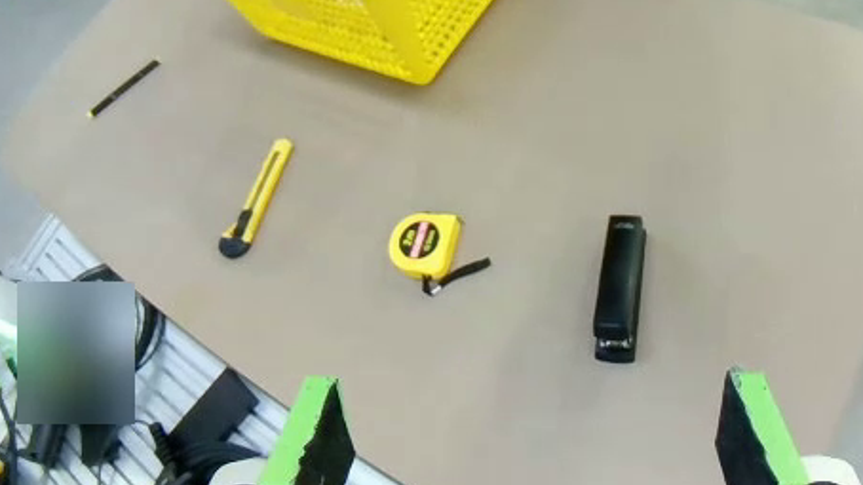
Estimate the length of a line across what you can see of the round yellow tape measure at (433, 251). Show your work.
Real size ≈ 7.1 cm
Endpoints: (409, 217), (453, 279)
Size in the image = sqrt((453 - 409)^2 + (279 - 217)^2) = 76 px
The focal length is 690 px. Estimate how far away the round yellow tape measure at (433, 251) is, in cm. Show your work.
Distance from the camera = focal length * real size / size in the image = 690 * 7.1 / 76 = 64.5 cm
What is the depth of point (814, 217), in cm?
57.3
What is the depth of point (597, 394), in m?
0.531
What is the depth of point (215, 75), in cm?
83.0
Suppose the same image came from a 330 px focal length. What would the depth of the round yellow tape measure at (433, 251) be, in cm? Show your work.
Distance from the camera = focal length * real size / size in the image = 330 * 7.1 / 76 = 30.8 cm
